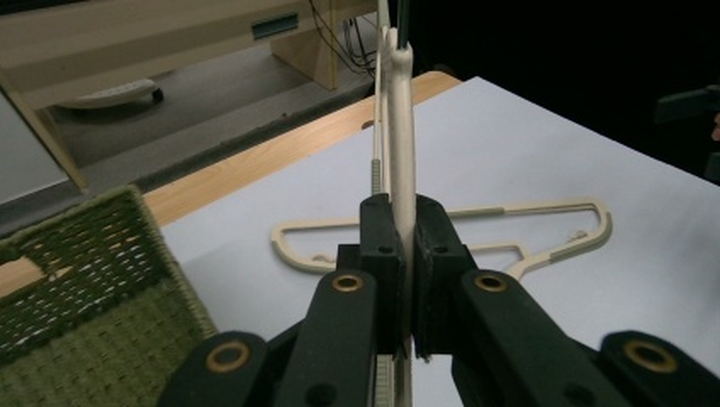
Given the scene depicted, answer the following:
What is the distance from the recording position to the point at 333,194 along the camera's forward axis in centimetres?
48.4

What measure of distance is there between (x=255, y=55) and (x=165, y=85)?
0.53 meters

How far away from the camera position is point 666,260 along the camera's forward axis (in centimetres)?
41.5

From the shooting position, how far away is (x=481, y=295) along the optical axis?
0.220ft

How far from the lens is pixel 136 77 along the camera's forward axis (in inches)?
50.45

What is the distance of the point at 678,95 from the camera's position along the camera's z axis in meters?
0.35

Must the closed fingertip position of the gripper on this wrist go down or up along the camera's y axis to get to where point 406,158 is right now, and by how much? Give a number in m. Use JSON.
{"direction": "up", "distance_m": 0.018}

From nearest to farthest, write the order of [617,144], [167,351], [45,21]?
[167,351], [617,144], [45,21]

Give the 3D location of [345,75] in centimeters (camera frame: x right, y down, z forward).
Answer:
(-7.8, -67.1, 192.2)

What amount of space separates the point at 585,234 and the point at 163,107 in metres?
1.82

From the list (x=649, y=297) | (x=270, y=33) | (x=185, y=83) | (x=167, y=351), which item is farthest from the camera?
(x=185, y=83)

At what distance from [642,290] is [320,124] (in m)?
0.50

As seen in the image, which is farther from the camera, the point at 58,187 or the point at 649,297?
the point at 58,187

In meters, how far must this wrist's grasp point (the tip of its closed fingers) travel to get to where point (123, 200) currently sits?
0.30

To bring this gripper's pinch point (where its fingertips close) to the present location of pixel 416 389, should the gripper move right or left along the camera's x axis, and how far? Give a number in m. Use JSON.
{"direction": "right", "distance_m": 0.039}

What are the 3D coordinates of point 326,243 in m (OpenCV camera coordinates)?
(-0.039, 0.046, 0.427)

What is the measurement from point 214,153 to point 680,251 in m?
1.47

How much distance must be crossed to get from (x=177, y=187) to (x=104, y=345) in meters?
0.24

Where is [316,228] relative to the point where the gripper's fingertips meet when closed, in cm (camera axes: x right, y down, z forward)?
(-6.2, 2.2, 32.6)

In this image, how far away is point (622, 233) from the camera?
44.2 cm

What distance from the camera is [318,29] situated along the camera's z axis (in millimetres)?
1662

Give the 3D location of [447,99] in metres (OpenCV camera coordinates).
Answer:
(0.155, -0.186, 0.656)

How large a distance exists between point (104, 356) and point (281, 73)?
1.86 metres

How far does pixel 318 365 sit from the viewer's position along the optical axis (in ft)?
0.17

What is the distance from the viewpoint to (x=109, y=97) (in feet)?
5.20

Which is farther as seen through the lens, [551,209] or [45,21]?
[45,21]

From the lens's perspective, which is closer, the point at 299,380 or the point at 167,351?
the point at 299,380
